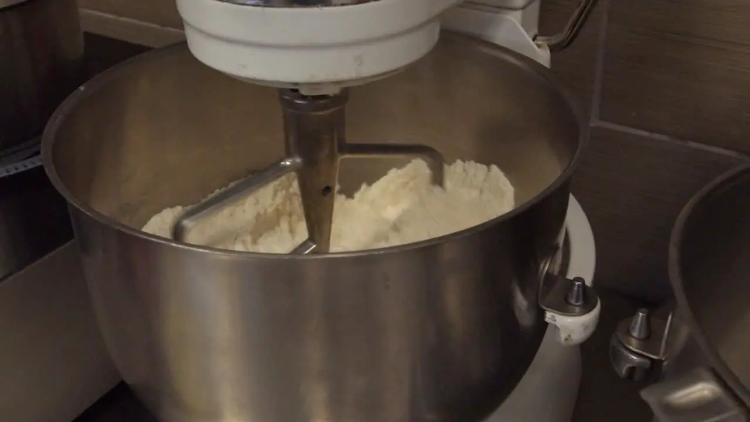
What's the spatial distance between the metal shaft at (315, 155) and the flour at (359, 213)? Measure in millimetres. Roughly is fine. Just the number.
231

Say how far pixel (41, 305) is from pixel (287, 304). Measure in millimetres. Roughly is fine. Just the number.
286

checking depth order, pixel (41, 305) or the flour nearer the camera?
pixel (41, 305)

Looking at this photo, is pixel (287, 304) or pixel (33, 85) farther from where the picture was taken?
pixel (33, 85)

